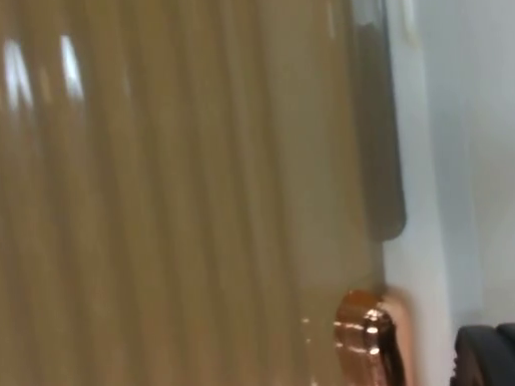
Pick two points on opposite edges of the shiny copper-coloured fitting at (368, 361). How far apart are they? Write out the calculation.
True size ≈ 1.3 cm
Endpoints: (342, 367), (400, 355)
Size in pixels = √((400 - 342)² + (367 - 355)²) = 59 px
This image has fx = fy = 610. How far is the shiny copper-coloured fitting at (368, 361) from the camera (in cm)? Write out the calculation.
Depth = focal length × true size / size in pixels = 610 × 1.3 / 59 = 13.4 cm
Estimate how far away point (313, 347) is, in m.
0.131
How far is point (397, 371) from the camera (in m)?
0.129
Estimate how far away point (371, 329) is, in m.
0.127
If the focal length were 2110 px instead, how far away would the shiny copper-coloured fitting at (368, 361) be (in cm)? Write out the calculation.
Depth = focal length × true size / size in pixels = 2110 × 1.3 / 59 = 46.5 cm
